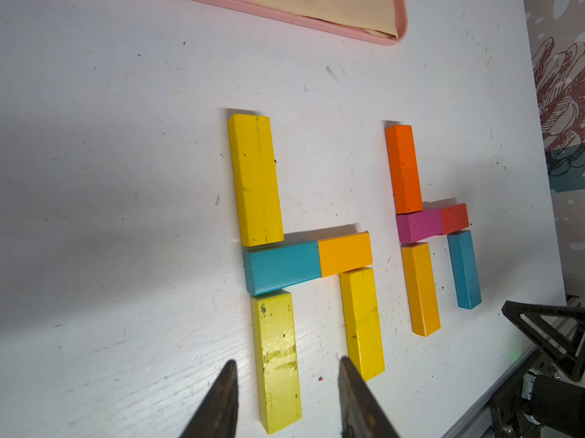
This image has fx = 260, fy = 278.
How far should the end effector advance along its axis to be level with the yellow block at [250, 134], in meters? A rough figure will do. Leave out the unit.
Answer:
0.13
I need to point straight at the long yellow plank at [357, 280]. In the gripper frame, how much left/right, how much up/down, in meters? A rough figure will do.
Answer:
right: 0.06, then down: 0.06
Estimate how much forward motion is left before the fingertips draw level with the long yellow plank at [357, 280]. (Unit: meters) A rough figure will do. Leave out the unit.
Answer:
0.12
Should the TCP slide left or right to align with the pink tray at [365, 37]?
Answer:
right
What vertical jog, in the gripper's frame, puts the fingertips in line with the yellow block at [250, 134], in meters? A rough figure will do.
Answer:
up: 0.06
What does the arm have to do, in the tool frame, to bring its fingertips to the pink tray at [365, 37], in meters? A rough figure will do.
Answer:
right: 0.08, then up: 0.13, then forward: 0.26
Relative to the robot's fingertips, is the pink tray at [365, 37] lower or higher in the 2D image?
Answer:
higher
